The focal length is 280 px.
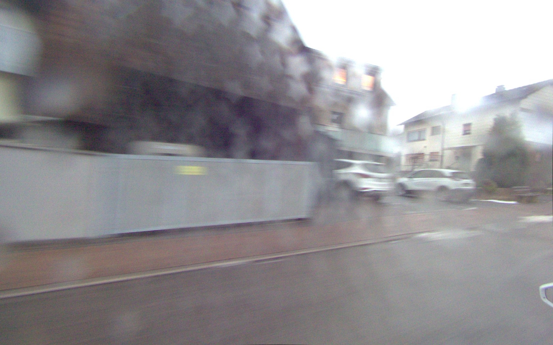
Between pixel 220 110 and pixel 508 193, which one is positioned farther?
pixel 508 193

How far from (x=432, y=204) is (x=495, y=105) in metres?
18.2

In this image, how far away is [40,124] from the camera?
537cm

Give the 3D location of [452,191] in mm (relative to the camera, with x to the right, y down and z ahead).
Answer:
(8369, 774, 13631)

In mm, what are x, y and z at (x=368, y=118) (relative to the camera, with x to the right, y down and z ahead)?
(6238, -3785, 19751)

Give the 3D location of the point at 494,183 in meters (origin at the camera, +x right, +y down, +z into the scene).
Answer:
(12.55, 0.48, 16.49)

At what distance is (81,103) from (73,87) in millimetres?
301

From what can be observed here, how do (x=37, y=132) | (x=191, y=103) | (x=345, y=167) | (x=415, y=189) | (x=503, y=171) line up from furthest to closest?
(x=503, y=171) > (x=415, y=189) > (x=345, y=167) > (x=191, y=103) > (x=37, y=132)

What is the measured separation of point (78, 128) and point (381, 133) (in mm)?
17490

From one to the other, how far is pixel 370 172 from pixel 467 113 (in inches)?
848

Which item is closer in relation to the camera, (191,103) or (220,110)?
(191,103)

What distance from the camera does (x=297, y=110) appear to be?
8897 mm

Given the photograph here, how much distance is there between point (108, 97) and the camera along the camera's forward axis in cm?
588

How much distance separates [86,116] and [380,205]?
9.41 m

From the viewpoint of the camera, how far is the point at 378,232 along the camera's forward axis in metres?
7.09

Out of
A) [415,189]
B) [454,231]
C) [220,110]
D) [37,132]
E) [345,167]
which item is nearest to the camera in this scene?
[37,132]

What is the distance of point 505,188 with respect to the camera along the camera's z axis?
666 inches

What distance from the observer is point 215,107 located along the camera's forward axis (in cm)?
1043

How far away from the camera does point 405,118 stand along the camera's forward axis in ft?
112

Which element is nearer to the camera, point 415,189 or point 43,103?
point 43,103

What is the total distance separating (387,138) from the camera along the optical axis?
18.2m

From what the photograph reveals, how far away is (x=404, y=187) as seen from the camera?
16.0 metres

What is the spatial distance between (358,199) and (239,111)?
5.95 m
